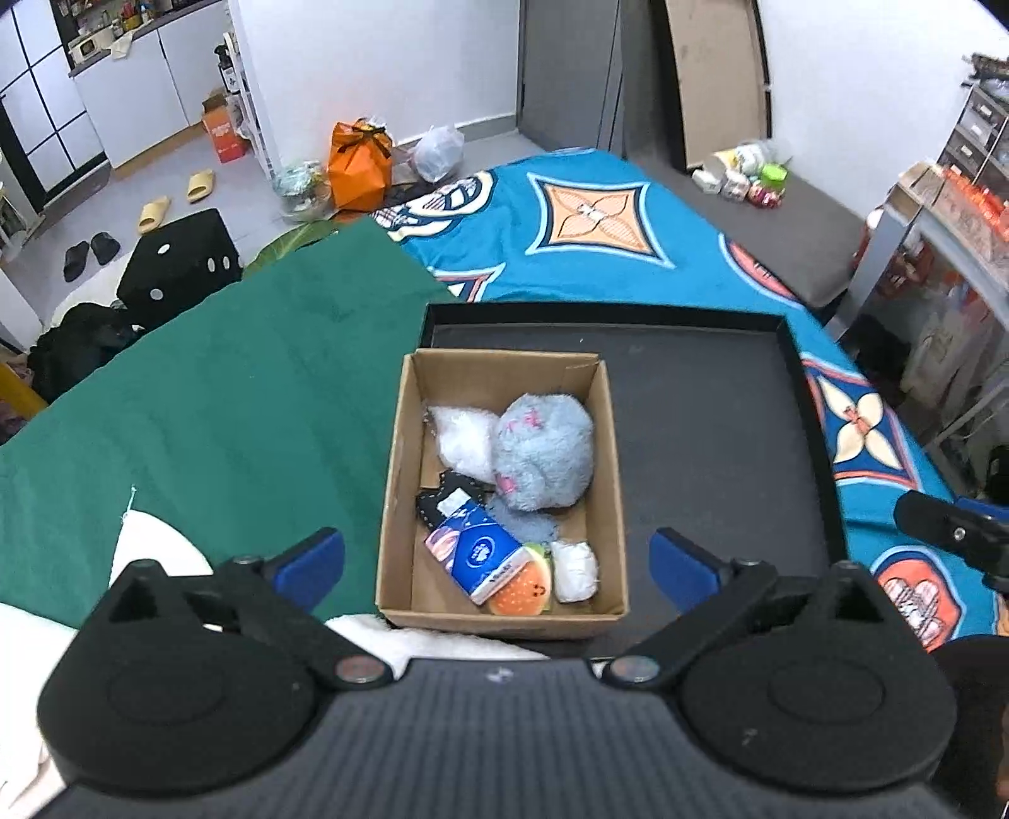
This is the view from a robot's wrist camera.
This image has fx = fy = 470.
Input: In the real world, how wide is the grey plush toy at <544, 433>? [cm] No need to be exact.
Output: 7 cm
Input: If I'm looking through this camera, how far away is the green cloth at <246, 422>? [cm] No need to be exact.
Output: 44 cm
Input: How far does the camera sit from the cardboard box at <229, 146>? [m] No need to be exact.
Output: 1.46 m
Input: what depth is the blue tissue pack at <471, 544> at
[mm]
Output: 317 mm
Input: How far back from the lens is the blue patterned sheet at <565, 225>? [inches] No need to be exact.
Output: 23 in
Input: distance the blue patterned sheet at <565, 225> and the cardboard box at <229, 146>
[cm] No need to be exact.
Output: 173 cm
